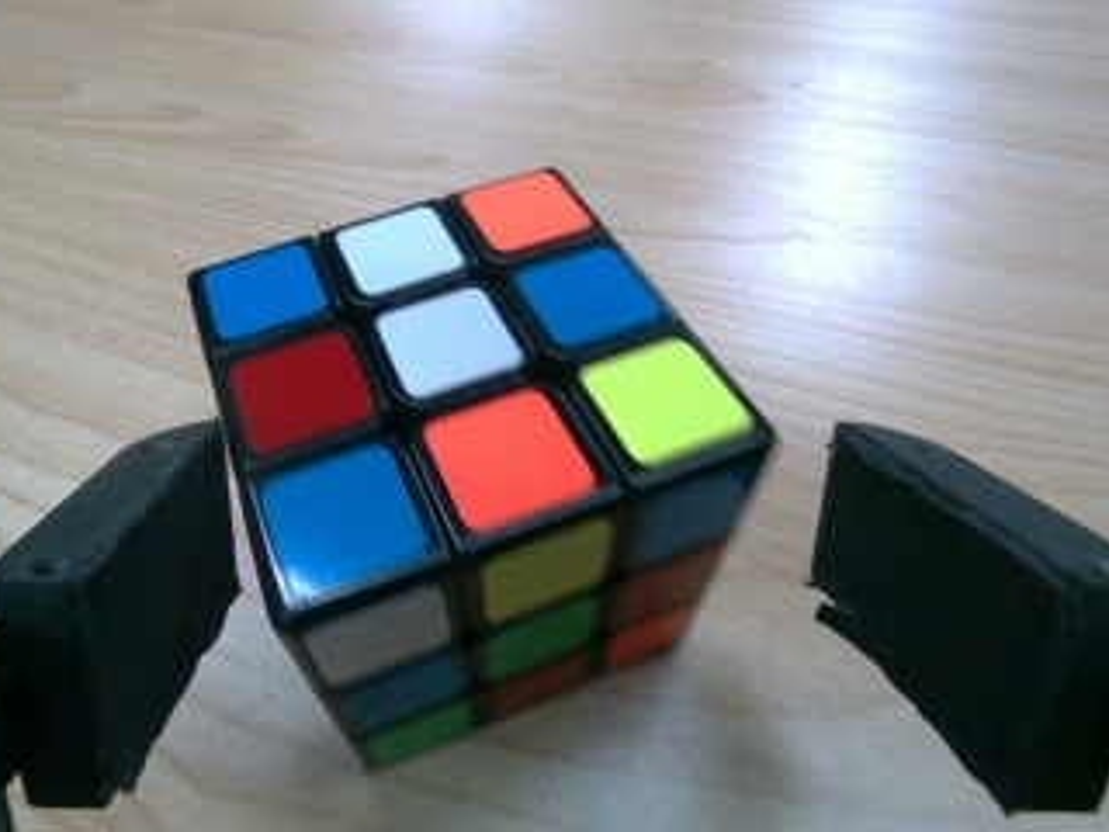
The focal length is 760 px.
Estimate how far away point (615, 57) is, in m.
0.24
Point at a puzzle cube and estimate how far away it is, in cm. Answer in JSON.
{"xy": [476, 452], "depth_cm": 7.2}
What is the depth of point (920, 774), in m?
0.11
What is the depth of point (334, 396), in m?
0.08
